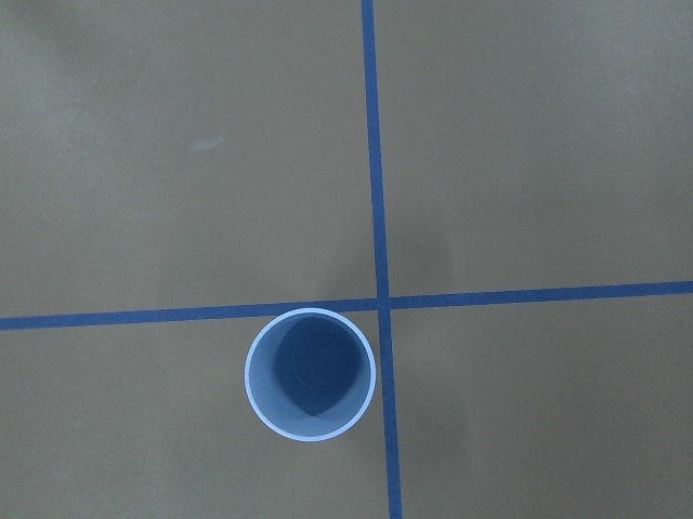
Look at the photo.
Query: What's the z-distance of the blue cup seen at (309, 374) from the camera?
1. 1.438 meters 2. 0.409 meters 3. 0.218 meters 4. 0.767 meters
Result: 2.
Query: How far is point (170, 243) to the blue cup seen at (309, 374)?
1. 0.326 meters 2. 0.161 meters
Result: 2.
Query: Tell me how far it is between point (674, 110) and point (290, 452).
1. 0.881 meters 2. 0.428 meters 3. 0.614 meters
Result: 2.
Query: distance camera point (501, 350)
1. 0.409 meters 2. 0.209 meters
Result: 1.
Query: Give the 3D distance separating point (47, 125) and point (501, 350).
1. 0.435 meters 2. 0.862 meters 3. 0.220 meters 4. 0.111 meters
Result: 1.
